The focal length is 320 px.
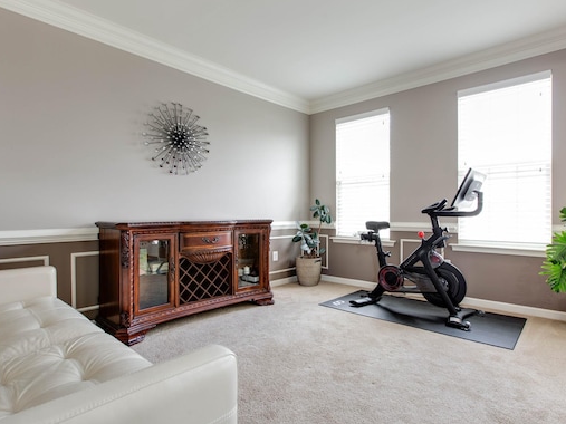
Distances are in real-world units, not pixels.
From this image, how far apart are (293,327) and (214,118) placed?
7.92ft

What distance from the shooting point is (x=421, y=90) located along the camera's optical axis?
3.63 metres

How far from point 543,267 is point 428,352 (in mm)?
1316

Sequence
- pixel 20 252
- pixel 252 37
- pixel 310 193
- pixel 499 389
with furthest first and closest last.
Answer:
pixel 310 193
pixel 252 37
pixel 20 252
pixel 499 389

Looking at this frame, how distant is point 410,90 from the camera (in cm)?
371

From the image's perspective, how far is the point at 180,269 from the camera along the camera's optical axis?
2.91 m

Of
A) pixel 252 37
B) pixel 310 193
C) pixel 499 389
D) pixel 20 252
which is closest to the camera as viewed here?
pixel 499 389

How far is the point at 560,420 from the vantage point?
1.42 meters

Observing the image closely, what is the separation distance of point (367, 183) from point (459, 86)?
1498 mm

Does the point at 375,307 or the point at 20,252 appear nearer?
the point at 20,252

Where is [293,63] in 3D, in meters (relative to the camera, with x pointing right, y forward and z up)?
(0.12, 3.52, 1.63)

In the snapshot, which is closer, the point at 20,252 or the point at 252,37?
the point at 20,252

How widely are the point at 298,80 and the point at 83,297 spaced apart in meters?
3.23

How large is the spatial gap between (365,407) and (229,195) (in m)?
2.74

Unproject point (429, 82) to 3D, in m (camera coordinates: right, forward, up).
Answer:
(1.69, 3.55, 1.49)

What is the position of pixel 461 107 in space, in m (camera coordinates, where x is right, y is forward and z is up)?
(1.95, 3.33, 1.14)

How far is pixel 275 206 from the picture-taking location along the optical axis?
4.31 metres

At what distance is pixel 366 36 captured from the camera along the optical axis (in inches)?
116

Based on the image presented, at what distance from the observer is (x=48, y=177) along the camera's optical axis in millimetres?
2673

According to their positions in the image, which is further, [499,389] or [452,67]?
[452,67]

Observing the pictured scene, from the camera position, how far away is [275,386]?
6.02 ft

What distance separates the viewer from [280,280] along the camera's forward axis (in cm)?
437

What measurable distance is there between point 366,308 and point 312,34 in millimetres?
2736
